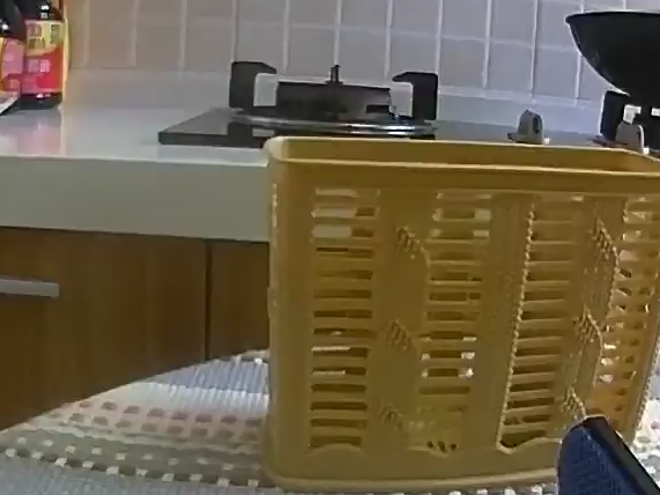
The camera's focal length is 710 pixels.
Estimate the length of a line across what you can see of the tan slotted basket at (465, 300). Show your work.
True span ≈ 15.9 cm
Opposite edges: (476, 488), (478, 144)
Span in pixels = √((478 − 476)² + (488 − 144)²) = 344 px
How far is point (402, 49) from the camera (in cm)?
100.4
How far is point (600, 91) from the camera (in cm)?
100.5
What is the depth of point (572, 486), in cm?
10.2
